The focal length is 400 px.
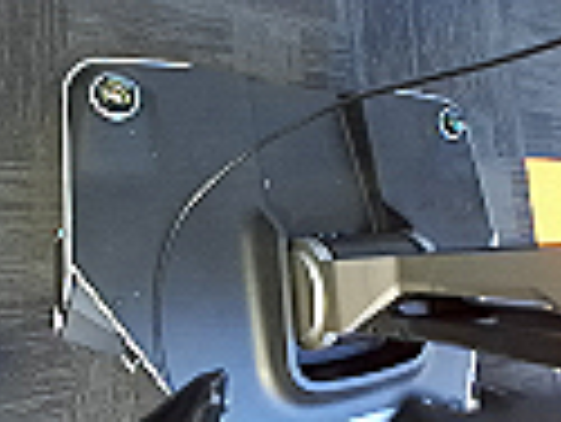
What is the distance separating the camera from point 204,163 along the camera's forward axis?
493 millimetres

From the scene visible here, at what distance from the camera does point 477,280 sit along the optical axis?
0.290 metres

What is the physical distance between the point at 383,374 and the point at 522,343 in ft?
0.794

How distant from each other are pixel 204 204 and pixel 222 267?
0.255 ft

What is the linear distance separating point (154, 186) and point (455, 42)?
1.054 meters

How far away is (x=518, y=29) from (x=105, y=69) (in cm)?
132.7

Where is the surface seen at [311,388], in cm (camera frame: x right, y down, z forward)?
(3.6, 20.3, 45.4)

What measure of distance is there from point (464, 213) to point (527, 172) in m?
0.717

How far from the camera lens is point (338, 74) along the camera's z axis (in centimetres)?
96.8

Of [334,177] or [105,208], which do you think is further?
[334,177]

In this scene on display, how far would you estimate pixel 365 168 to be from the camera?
62.8 centimetres

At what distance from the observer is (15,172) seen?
0.641 metres

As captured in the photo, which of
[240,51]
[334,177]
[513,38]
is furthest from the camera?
[513,38]

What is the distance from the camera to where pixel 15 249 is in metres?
0.627

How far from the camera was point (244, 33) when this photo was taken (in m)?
0.868

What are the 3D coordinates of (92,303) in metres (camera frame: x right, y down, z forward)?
(-0.192, 0.094, 0.403)

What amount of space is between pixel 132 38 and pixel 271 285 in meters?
0.571

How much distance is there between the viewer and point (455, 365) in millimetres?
581

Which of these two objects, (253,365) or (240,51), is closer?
(253,365)

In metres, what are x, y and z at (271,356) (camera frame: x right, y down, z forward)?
(-0.010, 0.165, 0.451)

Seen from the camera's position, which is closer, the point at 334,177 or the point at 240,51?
the point at 334,177

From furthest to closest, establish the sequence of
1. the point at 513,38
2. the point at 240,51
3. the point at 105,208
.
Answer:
the point at 513,38
the point at 240,51
the point at 105,208

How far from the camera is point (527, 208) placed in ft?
3.965
